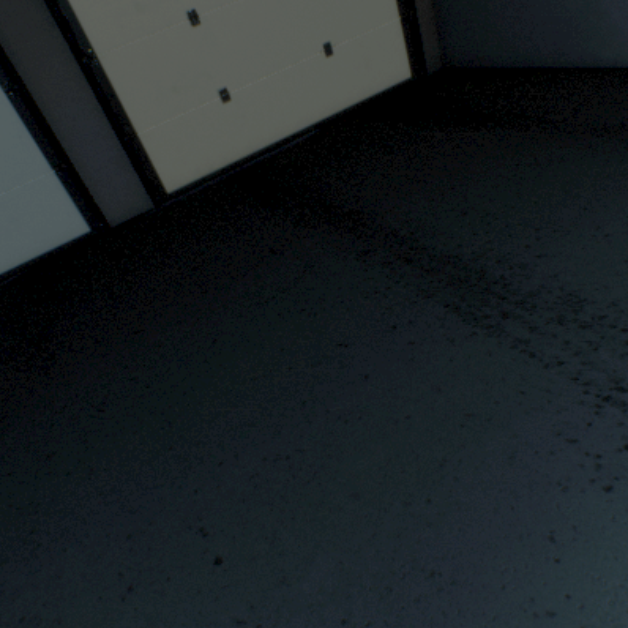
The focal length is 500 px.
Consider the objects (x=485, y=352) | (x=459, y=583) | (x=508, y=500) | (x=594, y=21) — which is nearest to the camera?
(x=459, y=583)

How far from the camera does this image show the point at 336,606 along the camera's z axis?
1.08 m

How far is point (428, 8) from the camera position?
4086 millimetres

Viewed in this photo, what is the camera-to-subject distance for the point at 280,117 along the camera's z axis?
3881mm

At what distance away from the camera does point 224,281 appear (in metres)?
2.43

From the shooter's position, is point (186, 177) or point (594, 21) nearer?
point (594, 21)

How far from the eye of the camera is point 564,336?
147 cm

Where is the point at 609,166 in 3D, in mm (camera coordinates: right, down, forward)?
(1269, -634, 2148)

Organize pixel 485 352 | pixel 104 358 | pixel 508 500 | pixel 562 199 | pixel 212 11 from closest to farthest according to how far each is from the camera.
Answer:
1. pixel 508 500
2. pixel 485 352
3. pixel 562 199
4. pixel 104 358
5. pixel 212 11

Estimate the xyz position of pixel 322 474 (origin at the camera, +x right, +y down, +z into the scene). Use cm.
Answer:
(2, 43, 136)

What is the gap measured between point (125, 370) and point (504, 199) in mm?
1775

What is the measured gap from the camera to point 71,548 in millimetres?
1427

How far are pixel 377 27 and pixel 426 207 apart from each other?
2.35 m

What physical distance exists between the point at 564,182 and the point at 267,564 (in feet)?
6.30

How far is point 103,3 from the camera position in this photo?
3106mm

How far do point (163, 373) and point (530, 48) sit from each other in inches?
131

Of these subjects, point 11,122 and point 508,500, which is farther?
point 11,122

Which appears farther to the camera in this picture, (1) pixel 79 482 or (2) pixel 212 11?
(2) pixel 212 11

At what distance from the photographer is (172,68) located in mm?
3419

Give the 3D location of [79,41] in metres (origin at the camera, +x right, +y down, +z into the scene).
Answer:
(-1.47, -1.71, 3.13)

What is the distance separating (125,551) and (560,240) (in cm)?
174

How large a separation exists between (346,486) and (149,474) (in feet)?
2.12

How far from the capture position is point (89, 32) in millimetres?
3133
